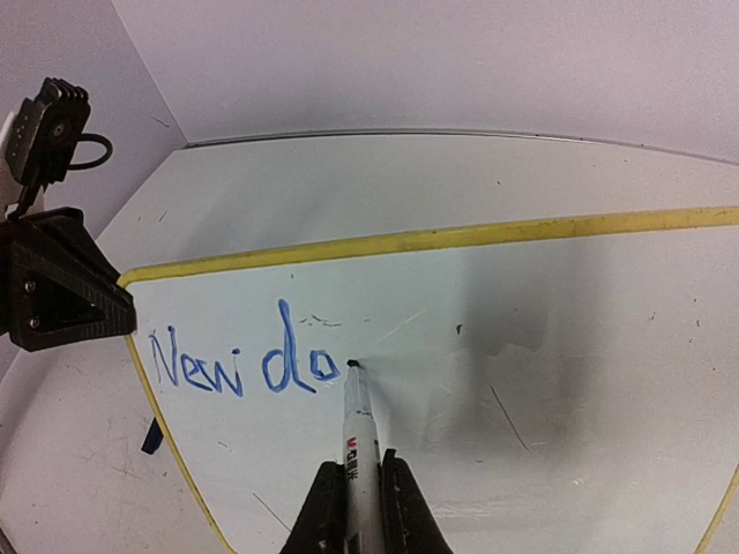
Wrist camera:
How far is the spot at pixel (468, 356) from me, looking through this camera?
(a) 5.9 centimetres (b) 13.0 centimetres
(b)
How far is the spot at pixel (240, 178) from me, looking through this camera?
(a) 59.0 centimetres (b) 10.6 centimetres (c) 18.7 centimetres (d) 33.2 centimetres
(a)
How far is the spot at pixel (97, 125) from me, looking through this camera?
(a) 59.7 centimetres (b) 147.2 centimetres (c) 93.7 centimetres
(a)
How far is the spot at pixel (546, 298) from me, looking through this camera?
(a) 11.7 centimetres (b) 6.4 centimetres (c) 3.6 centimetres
(a)
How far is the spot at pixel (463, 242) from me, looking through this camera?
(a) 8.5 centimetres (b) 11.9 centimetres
(b)
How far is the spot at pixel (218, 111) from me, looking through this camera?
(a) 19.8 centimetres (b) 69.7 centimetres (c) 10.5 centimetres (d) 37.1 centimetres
(b)
